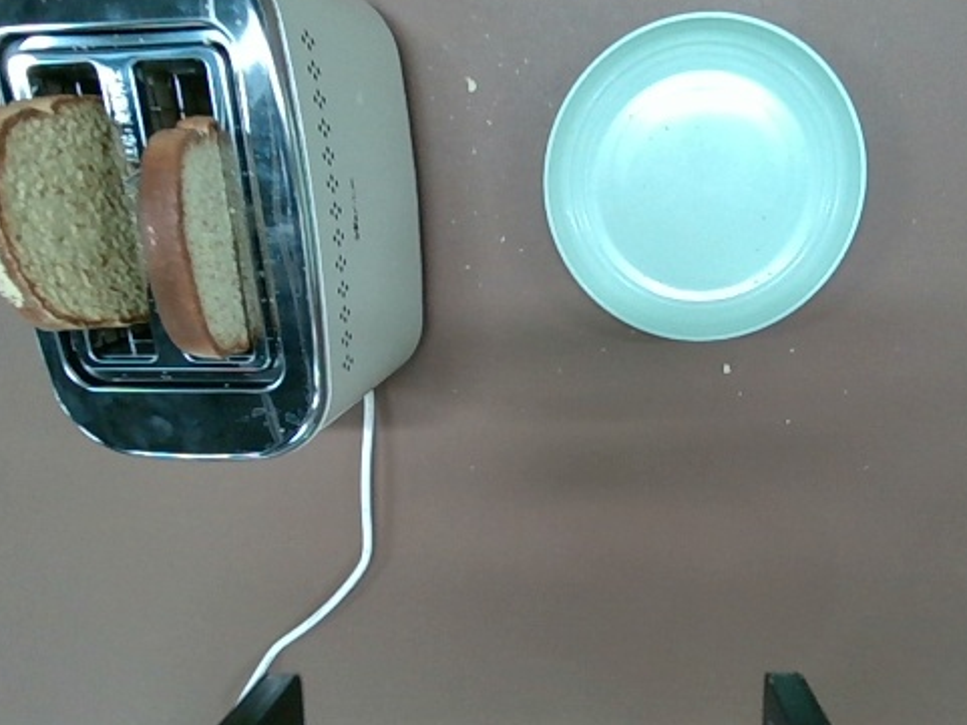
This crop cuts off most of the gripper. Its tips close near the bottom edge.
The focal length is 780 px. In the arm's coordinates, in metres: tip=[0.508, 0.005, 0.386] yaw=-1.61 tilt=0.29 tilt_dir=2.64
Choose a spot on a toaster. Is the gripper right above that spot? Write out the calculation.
Toaster: at (151, 17)
Going straight down, the gripper lands at: (642, 296)
Offset right in the picture ≈ -0.202 m
Offset up in the picture ≈ 0.160 m
Picture right, in the arm's axes = (cos(yaw), sin(yaw)) = (cos(-1.61), sin(-1.61)) = (-0.039, -0.999)
Picture up, in the arm's axes = (-sin(yaw), cos(yaw)) = (0.999, -0.039)
Move = offset right · picture right + offset up · picture up = -0.202 · (-0.039, -0.999) + 0.160 · (0.999, -0.039) = (0.168, 0.196) m
Target = tip + move = (0.508, 0.005) + (0.168, 0.196) = (0.676, 0.201) m
Length of the move = √(0.168² + 0.196²) = 0.258 m
Lined up (within 0.02 m)? 0.258 ≥ 0.02, so no
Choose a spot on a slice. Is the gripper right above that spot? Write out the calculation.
Slice: at (41, 161)
Going straight down, the gripper lands at: (642, 296)
Offset right in the picture ≈ -0.252 m
Offset up in the picture ≈ 0.102 m
Picture right, in the arm's axes = (cos(yaw), sin(yaw)) = (cos(-1.61), sin(-1.61)) = (-0.039, -0.999)
Picture up, in the arm's axes = (-sin(yaw), cos(yaw)) = (0.999, -0.039)
Move = offset right · picture right + offset up · picture up = -0.252 · (-0.039, -0.999) + 0.102 · (0.999, -0.039) = (0.112, 0.248) m
Target = tip + move = (0.508, 0.005) + (0.112, 0.248) = (0.620, 0.253) m
Length of the move = √(0.112² + 0.248²) = 0.272 m
Lined up (within 0.02 m)? 0.272 ≥ 0.02, so no
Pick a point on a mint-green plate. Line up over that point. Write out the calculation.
Mint-green plate: at (706, 161)
Going straight down, the gripper lands at: (642, 296)
Offset right in the picture ≈ 0.040 m
Offset up in the picture ≈ 0.086 m
Picture right, in the arm's axes = (cos(yaw), sin(yaw)) = (cos(-1.61), sin(-1.61)) = (-0.039, -0.999)
Picture up, in the arm's axes = (-sin(yaw), cos(yaw)) = (0.999, -0.039)
Move = offset right · picture right + offset up · picture up = 0.040 · (-0.039, -0.999) + 0.086 · (0.999, -0.039) = (0.084, -0.043) m
Target = tip + move = (0.508, 0.005) + (0.084, -0.043) = (0.592, -0.038) m
Length of the move = √(0.084² + (-0.043)²) = 0.094 m
Lined up before the move (within 0.02 m)? 0.094 ≥ 0.02, so no
